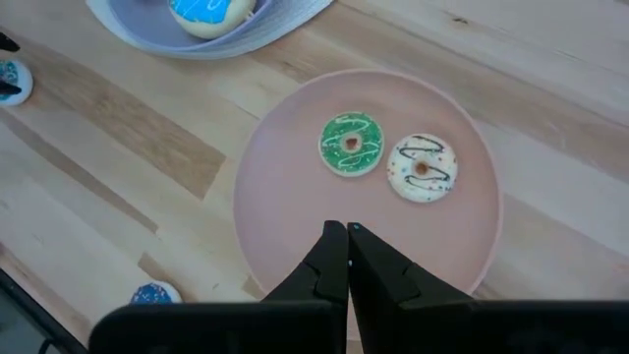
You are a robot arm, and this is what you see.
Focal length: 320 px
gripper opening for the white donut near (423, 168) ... 0.047 meters
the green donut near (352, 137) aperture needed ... 0.049 meters
